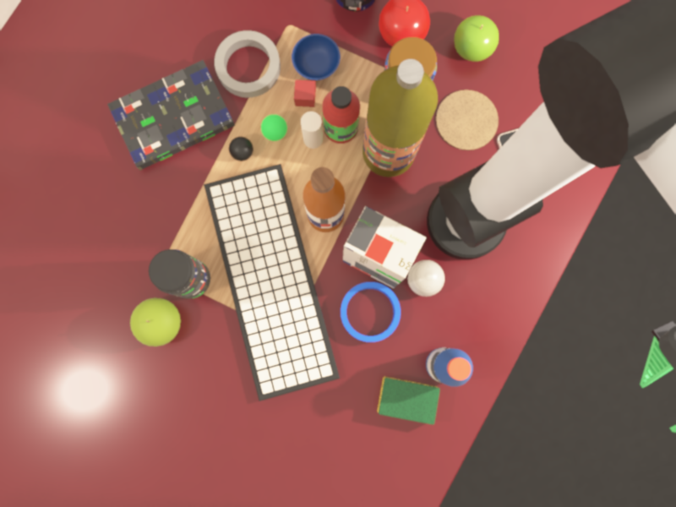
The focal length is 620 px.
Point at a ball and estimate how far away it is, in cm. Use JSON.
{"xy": [426, 278], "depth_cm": 94.7}
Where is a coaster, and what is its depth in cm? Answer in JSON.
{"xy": [466, 120], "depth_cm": 103.5}
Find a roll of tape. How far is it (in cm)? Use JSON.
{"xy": [237, 44], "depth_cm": 104.0}
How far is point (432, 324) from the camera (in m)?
0.993
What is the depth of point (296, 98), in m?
1.009
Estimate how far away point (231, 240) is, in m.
0.997
